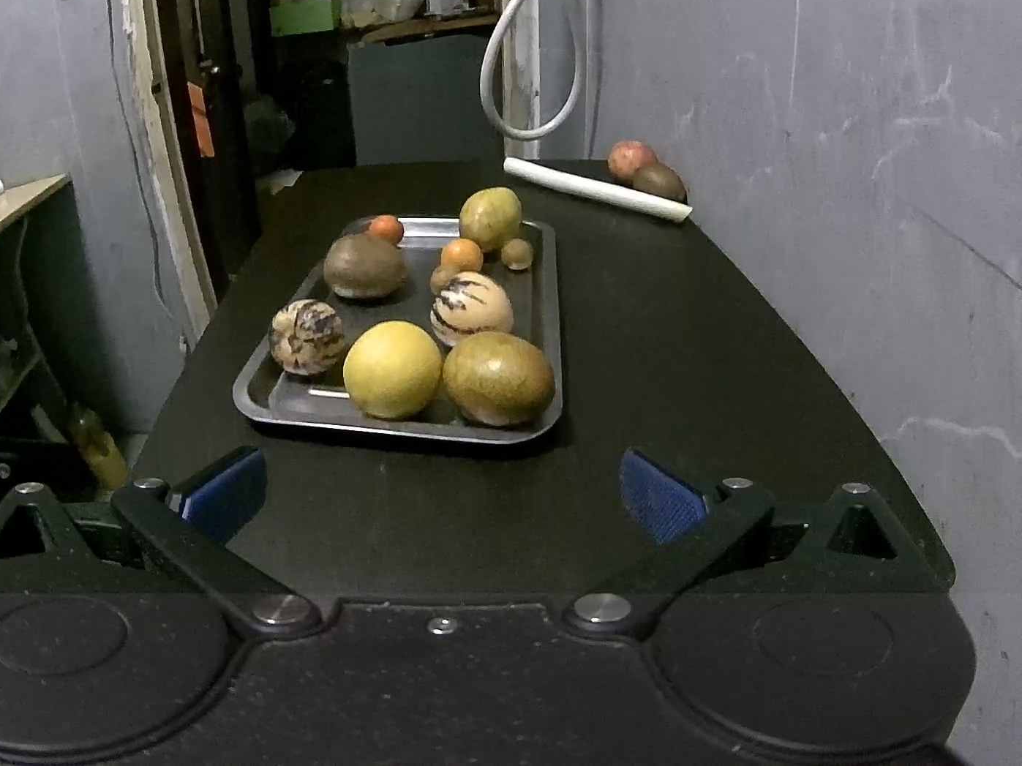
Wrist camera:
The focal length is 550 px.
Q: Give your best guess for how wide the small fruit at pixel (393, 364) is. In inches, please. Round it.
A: 2 inches
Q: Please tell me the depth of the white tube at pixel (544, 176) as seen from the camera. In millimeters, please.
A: 632 millimeters.
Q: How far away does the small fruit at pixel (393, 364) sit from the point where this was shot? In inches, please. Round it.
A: It's 12 inches away.
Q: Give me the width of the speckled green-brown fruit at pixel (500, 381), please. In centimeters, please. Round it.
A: I'd estimate 6 centimeters.
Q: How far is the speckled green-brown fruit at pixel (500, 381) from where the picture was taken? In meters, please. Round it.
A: It's roughly 0.29 meters from the lens.
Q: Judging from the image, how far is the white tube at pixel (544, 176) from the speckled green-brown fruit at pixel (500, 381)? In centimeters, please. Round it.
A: 41 centimeters or so.
